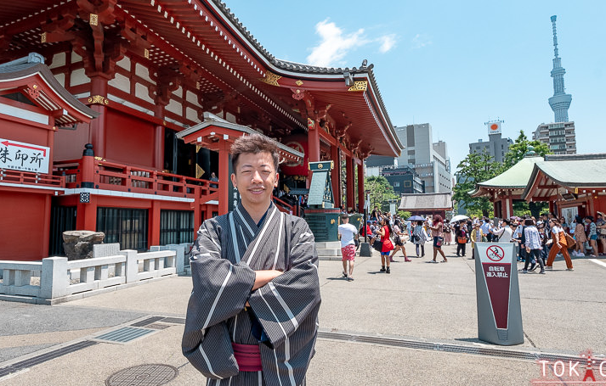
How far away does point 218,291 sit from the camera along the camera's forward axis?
58.2 inches

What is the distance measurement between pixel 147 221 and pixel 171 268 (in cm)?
238

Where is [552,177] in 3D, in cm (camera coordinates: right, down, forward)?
(949, -59, 1408)

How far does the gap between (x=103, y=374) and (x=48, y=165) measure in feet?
23.4

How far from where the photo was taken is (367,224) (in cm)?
1540

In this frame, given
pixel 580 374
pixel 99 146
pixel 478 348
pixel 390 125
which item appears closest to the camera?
pixel 580 374

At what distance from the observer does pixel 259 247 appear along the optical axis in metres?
1.71

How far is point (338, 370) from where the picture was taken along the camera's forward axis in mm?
3154

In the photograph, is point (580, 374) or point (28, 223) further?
point (28, 223)

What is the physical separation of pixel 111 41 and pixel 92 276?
6264 millimetres

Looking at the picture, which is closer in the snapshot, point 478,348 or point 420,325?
point 478,348

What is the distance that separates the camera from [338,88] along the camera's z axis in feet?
41.3

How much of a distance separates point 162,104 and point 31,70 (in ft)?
13.5

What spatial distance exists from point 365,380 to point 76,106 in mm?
8610

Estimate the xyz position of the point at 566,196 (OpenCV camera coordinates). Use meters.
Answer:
(11.98, 0.15, 16.88)

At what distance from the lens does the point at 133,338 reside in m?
3.96

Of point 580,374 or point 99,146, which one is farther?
point 99,146

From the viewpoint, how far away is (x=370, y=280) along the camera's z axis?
7.94 m

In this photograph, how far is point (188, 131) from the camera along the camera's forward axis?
8799 mm

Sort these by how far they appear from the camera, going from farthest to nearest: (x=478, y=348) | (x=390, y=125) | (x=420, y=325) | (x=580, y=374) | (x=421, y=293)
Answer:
(x=390, y=125) → (x=421, y=293) → (x=420, y=325) → (x=478, y=348) → (x=580, y=374)

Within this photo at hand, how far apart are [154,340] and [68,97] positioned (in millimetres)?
6787

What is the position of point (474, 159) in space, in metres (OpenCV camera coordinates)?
(15.90, -3.08, 34.08)

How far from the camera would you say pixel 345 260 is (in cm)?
815
